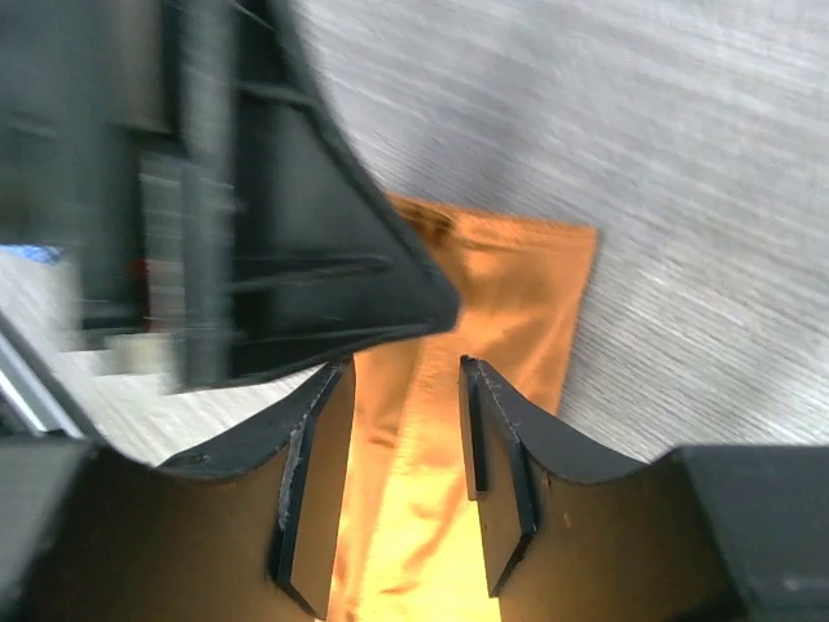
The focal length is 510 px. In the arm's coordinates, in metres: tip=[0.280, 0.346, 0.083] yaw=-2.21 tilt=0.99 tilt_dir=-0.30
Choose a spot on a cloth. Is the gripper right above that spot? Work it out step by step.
Cloth: at (409, 557)
Where the gripper would land: (483, 360)
Gap right in the picture ≈ -0.029 m
Gap up in the picture ≈ -0.083 m
Picture right, in the arm's axes = (cos(yaw), sin(yaw)) = (cos(-2.21), sin(-2.21)) = (-0.597, -0.803)
Picture up, in the arm's axes = (-sin(yaw), cos(yaw)) = (0.803, -0.597)
Move = gap right × picture right + gap up × picture up = -0.029 × (-0.597, -0.803) + (-0.083) × (0.803, -0.597) = (-0.049, 0.073) m
New position = tip + move = (0.280, 0.346) + (-0.049, 0.073) = (0.231, 0.419) m
Length of the move = √((-0.049)² + 0.073²) = 0.088 m
Lined up (within 0.02 m)? 0.088 ≥ 0.02, so no
